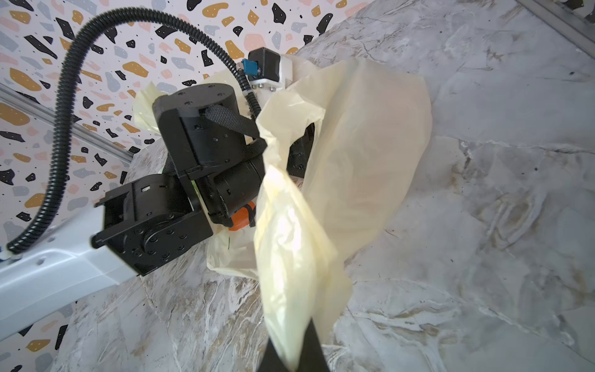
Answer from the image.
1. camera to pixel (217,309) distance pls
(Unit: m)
0.349 m
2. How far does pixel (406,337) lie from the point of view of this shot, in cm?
21.7 cm
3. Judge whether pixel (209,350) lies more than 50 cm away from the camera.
no
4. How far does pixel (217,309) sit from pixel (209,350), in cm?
5.3 cm
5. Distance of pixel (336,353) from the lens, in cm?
24.1 cm
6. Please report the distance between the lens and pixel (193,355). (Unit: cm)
33.5 cm
